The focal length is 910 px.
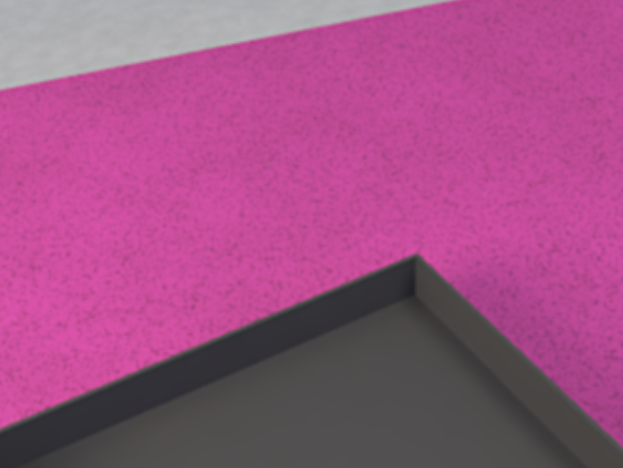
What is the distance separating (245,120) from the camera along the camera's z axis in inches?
22.49

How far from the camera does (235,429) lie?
380 millimetres

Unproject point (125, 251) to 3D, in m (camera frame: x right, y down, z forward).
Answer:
(-0.099, 0.009, 0.478)

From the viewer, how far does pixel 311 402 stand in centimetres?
38.9

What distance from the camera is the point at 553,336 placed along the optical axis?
16.40 inches

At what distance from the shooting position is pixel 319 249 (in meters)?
0.47

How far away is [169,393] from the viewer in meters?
0.39

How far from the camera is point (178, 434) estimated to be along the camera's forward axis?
379 millimetres

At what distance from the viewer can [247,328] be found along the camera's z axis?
1.287ft

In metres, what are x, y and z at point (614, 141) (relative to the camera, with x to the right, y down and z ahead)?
(0.168, -0.052, 0.529)

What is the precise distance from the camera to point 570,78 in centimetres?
58.4

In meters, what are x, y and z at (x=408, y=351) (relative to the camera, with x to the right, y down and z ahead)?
(0.042, 0.052, 0.409)
